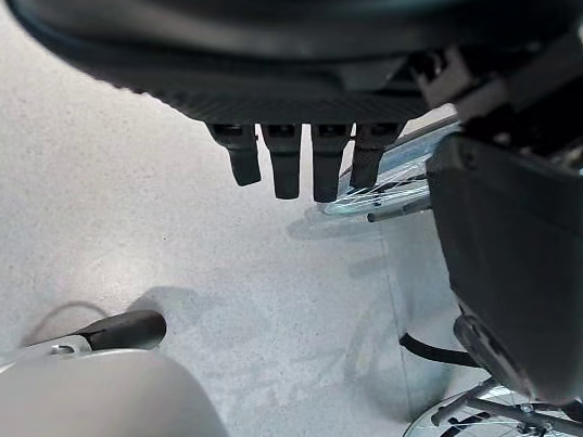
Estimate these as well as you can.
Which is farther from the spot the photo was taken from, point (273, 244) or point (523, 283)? point (273, 244)
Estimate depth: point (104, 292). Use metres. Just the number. 0.579
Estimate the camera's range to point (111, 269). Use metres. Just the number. 0.584
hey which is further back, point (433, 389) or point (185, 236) point (433, 389)
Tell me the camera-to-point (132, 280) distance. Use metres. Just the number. 0.588
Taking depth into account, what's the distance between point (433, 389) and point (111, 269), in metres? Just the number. 0.717
